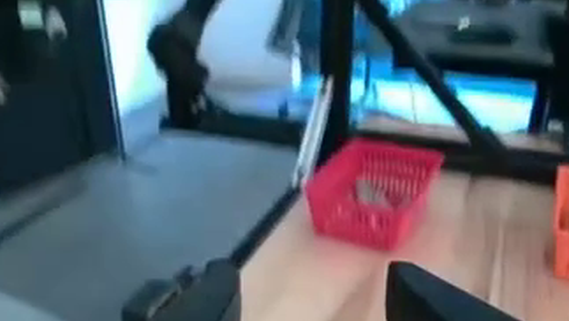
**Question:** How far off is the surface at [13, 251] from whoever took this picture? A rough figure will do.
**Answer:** 2.03 m

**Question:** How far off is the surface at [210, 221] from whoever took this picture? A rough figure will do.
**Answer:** 2.14 m

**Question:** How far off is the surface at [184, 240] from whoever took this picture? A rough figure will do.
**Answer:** 2.05 m

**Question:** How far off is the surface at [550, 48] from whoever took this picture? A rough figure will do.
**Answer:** 1.10 m

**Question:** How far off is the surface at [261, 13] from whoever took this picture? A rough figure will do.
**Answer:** 3.50 m

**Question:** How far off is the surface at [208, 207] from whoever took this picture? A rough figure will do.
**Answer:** 2.24 m

